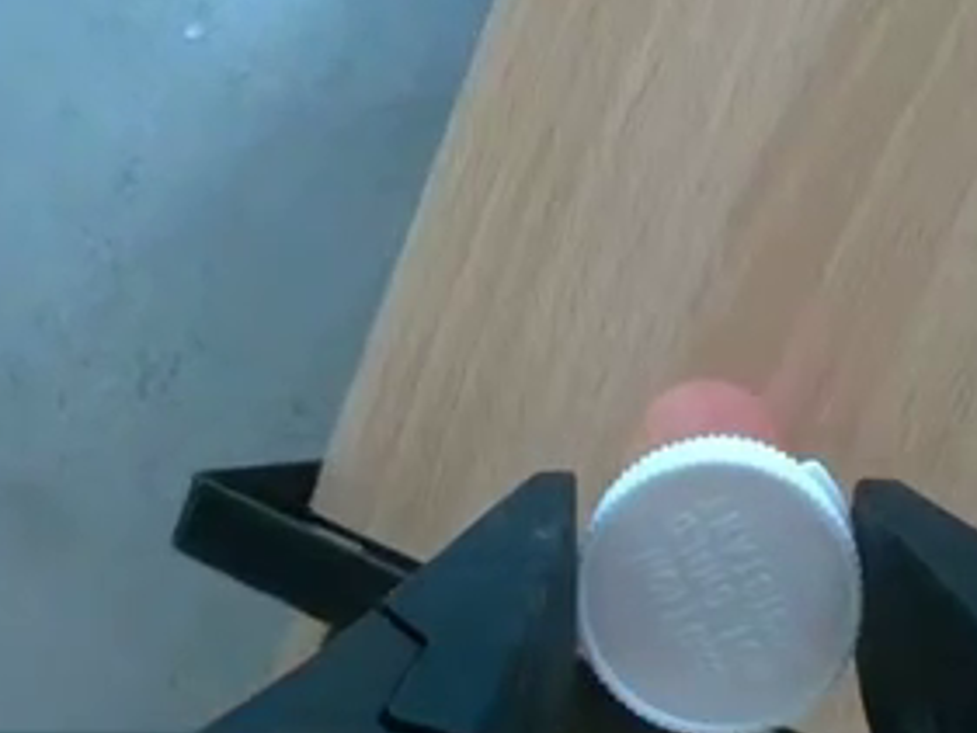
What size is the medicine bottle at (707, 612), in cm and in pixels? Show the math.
Physical size ≈ 2.6 cm
Opposite edges: (654, 720), (788, 452)
Size in the image = √((788 - 654)² + (720 - 452)²) = 300 px
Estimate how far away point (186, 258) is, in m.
1.26
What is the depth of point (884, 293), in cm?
16.2
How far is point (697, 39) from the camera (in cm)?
17.0
